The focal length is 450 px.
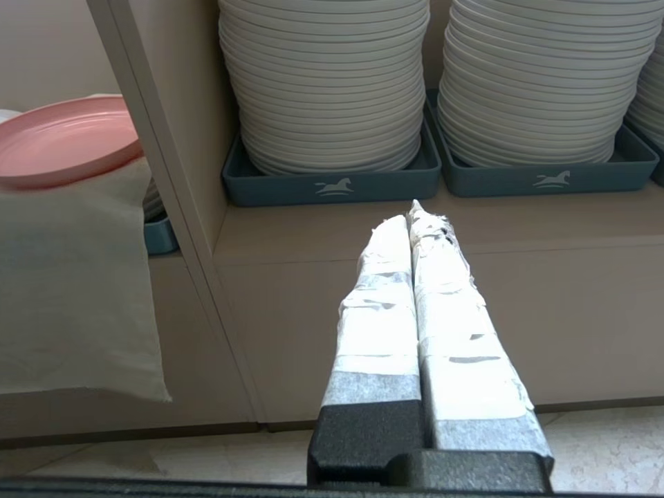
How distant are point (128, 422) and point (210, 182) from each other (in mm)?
461

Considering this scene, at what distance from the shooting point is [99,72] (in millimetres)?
721

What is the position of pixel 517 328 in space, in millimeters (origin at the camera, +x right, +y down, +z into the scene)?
(243, 104, 562)

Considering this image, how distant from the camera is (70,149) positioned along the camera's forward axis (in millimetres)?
535

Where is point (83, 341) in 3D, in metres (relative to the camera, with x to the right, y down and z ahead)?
(-0.291, 0.109, 0.546)

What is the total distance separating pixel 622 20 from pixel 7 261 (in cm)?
67.0

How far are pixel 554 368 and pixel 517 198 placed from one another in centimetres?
27.7

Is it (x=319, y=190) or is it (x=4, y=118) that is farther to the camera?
(x=4, y=118)

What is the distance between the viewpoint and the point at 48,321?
0.527 metres

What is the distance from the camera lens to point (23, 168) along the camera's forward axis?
0.505 meters

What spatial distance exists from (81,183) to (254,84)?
7.88 inches

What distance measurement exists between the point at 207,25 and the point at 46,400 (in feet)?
1.894

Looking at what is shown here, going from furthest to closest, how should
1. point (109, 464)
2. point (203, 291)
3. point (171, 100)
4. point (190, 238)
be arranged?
1. point (109, 464)
2. point (203, 291)
3. point (190, 238)
4. point (171, 100)

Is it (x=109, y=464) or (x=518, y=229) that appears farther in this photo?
(x=109, y=464)

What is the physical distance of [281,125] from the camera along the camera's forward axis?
0.501 meters

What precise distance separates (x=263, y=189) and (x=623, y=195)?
43.7 cm

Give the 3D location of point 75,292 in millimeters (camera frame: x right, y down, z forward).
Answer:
(-278, 48, 508)

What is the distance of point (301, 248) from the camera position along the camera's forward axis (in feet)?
1.617

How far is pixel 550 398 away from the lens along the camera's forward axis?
2.223 ft

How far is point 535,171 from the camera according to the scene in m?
0.503

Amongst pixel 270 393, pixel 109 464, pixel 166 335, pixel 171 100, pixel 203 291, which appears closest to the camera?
pixel 171 100

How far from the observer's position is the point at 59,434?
2.500 ft
